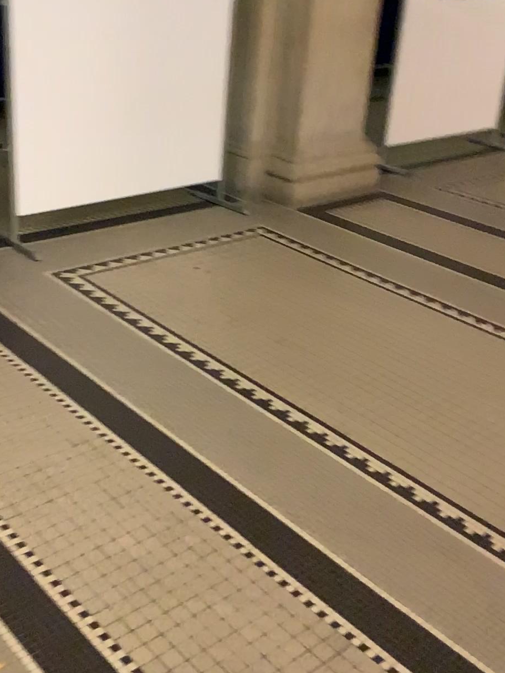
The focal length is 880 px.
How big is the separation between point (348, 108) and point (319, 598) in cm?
331

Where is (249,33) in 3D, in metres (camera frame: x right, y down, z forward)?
(-0.02, -1.58, 4.50)

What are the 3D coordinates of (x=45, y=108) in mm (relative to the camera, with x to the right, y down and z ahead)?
(-919, -1008, 3813)

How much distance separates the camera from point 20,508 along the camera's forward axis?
7.40 ft

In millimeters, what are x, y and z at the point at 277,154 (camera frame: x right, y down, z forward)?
(140, -990, 4756)

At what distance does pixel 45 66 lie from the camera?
3.73 m

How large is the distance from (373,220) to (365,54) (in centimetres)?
92

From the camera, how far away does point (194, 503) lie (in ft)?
7.70

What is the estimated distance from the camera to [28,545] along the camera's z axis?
6.98ft

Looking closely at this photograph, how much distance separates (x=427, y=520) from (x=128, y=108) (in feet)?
8.27

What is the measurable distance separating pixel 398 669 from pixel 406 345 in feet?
5.12

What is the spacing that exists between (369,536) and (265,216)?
251 centimetres

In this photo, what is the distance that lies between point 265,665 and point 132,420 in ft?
3.19

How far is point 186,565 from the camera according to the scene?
6.98 ft

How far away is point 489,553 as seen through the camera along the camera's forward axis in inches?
90.0

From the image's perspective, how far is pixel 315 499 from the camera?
7.91 ft

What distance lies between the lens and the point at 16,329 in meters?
3.15

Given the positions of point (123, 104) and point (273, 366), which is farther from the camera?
point (123, 104)

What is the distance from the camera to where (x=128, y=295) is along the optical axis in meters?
3.49
